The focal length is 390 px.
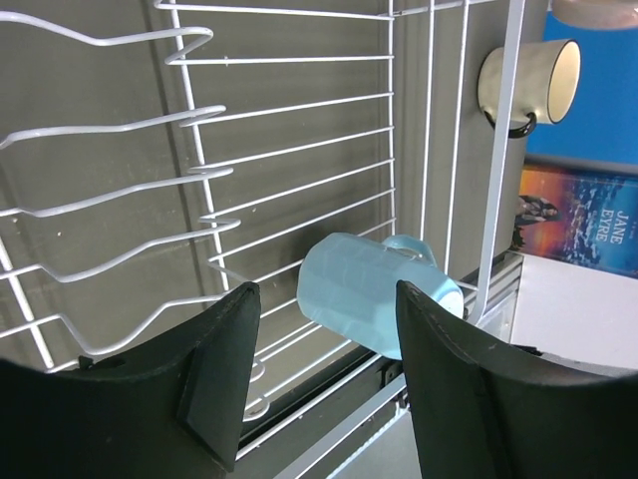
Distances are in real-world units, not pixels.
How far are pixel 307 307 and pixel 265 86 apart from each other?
0.565ft

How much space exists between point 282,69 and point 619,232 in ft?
1.871

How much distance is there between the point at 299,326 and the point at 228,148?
18.1 cm

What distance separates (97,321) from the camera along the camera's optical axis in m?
0.243

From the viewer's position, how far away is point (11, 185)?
19.7cm

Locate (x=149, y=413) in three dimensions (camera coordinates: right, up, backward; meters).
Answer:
(-0.027, -0.027, -0.060)

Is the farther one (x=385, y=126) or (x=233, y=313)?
(x=385, y=126)

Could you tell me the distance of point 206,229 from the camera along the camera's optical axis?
0.914 ft

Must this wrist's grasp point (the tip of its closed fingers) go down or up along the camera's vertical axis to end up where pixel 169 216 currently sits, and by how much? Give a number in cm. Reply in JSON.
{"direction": "up", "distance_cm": 3.5}

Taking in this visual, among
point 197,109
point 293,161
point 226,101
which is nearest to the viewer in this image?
point 197,109

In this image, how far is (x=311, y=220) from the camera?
13.54 inches

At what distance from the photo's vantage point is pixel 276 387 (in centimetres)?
37.2

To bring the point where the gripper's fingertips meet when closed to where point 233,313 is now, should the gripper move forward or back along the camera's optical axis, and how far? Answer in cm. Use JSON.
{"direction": "back", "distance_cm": 3.8}

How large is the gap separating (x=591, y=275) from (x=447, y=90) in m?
0.462

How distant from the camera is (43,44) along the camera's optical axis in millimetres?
191

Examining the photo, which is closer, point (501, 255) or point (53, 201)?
point (53, 201)

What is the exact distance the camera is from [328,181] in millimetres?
343

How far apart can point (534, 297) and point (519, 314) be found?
53 mm

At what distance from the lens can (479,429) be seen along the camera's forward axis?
2.57 inches

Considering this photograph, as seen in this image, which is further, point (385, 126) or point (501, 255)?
point (501, 255)

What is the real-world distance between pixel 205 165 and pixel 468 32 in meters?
0.345

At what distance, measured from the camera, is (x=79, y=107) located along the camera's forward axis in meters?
0.207

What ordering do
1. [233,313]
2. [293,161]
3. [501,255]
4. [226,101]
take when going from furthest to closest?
[501,255] > [293,161] > [226,101] > [233,313]

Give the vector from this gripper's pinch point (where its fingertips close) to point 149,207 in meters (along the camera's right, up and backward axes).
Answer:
(-0.112, 0.040, -0.097)

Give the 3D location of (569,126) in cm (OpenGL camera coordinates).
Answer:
(36.8, 17.1, -57.8)

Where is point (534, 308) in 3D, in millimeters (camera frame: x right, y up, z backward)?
(414, -135, -760)

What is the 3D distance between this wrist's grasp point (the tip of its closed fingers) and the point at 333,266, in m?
0.147
